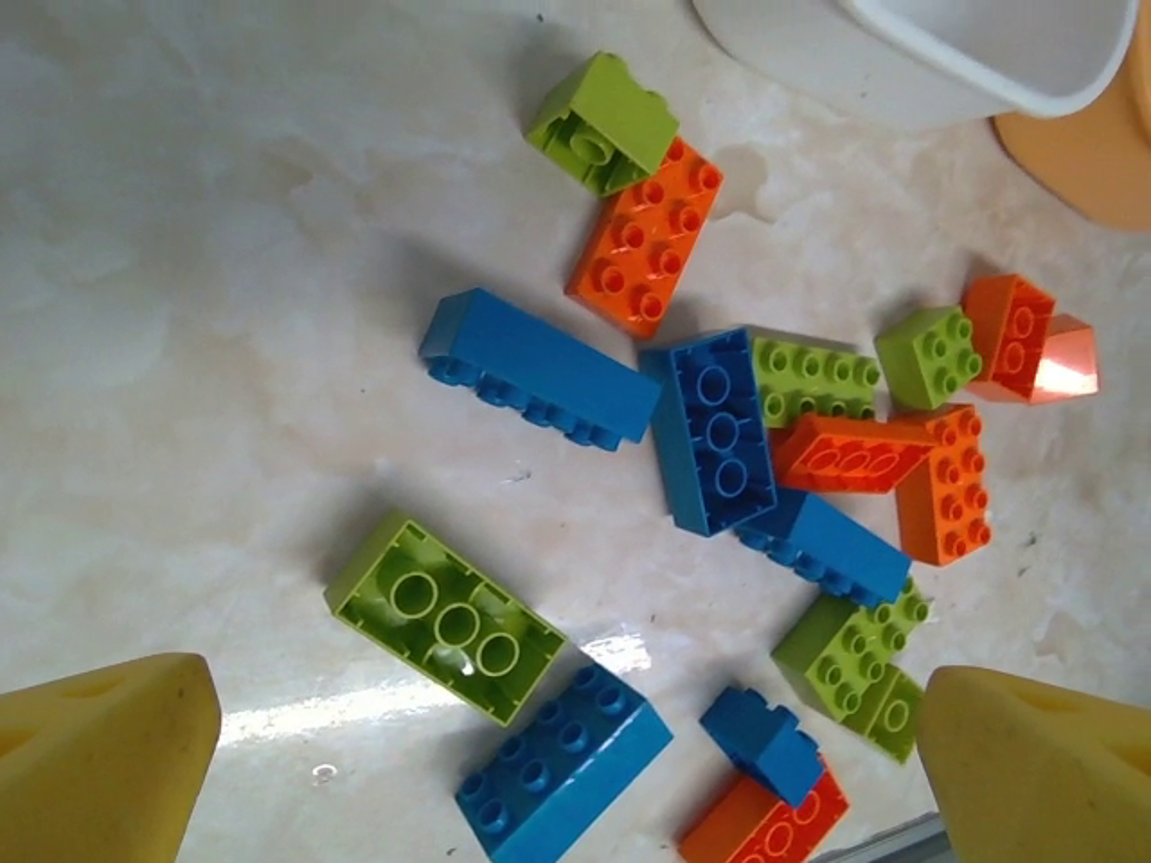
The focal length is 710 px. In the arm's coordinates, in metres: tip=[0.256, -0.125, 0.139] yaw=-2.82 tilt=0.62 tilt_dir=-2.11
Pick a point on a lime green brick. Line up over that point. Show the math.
Lime green brick: at (446, 617)
Where the gripper would land: (373, 540)
Offset right in the picture ≈ 0.022 m
Offset up in the picture ≈ -0.024 m
Picture right, in the arm's axes = (cos(yaw), sin(yaw)) = (cos(-2.82), sin(-2.82)) = (-0.949, -0.316)
Picture up, in the arm's axes = (-sin(yaw), cos(yaw)) = (0.316, -0.949)
Move = offset right × picture right + offset up × picture up = 0.022 × (-0.949, -0.316) + (-0.024) × (0.316, -0.949) = (-0.028, 0.016) m
Target = tip + move = (0.256, -0.125) + (-0.028, 0.016) = (0.228, -0.109) m
Distance to move = √((-0.028)² + 0.016²) = 0.032 m
Lined up before moving (within 0.02 m)? 0.032 ≥ 0.02, so no
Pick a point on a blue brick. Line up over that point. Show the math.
Blue brick: at (562, 761)
Where the gripper would land: (373, 540)
Offset right in the picture ≈ 0.053 m
Offset up in the picture ≈ -0.071 m
Picture right, in the arm's axes = (cos(yaw), sin(yaw)) = (cos(-2.82), sin(-2.82)) = (-0.949, -0.316)
Picture up, in the arm's axes = (-sin(yaw), cos(yaw)) = (0.316, -0.949)
Move = offset right × picture right + offset up × picture up = 0.053 × (-0.949, -0.316) + (-0.071) × (0.316, -0.949) = (-0.073, 0.051) m
Target = tip + move = (0.256, -0.125) + (-0.073, 0.051) = (0.183, -0.074) m
Distance to move = √((-0.073)² + 0.051²) = 0.089 m
Lined up before moving (within 0.02 m)? 0.089 ≥ 0.02, so no
